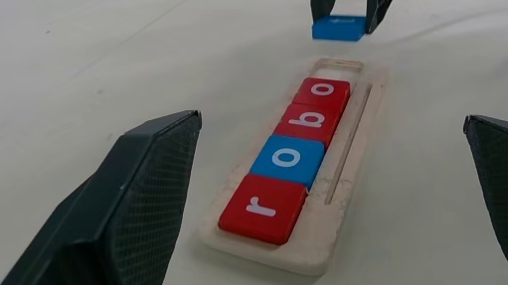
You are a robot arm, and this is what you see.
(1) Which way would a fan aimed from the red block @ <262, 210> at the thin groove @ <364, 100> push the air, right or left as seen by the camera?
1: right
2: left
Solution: 1
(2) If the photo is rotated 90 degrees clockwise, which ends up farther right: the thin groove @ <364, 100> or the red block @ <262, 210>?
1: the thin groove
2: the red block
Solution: 1
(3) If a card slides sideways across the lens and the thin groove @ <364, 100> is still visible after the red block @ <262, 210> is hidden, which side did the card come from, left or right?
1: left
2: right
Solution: 1
